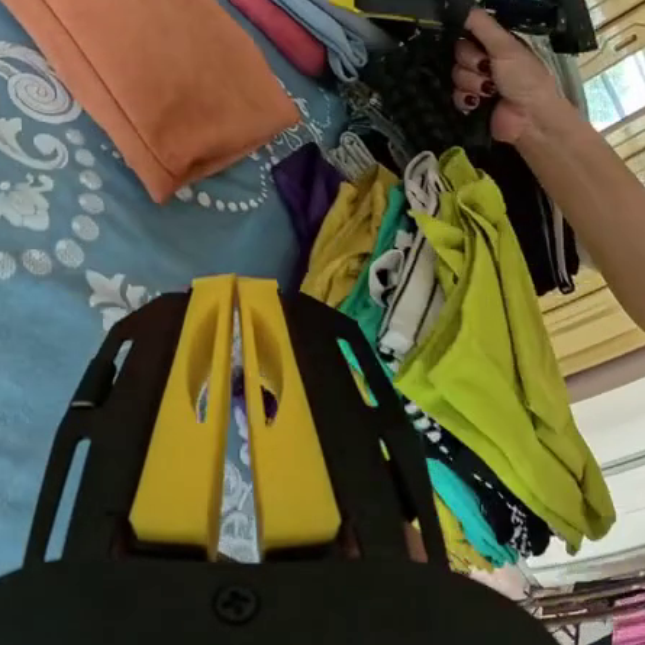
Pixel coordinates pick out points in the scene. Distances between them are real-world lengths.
distance from pixel (376, 637) to pixel (119, 618): 35 millimetres
pixel (119, 618)-pixel (489, 374) closer to camera: pixel (119, 618)
direct distance pixel (44, 608)–pixel (489, 374): 170 millimetres
pixel (44, 608) depth value: 40 millimetres
spatial distance pixel (422, 626) to pixel (490, 397): 135 millimetres
estimated depth of pixel (490, 397): 171 millimetres
